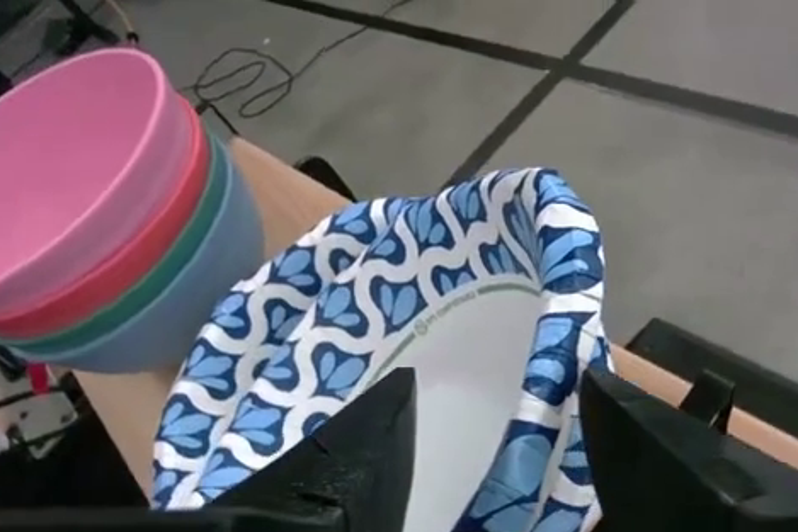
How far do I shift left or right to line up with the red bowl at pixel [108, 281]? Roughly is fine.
Left 16 cm.
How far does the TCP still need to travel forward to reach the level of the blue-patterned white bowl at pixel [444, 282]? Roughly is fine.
13 cm.
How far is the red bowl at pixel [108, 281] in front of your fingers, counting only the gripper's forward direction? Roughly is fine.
12 cm.
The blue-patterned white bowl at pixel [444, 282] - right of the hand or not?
No.
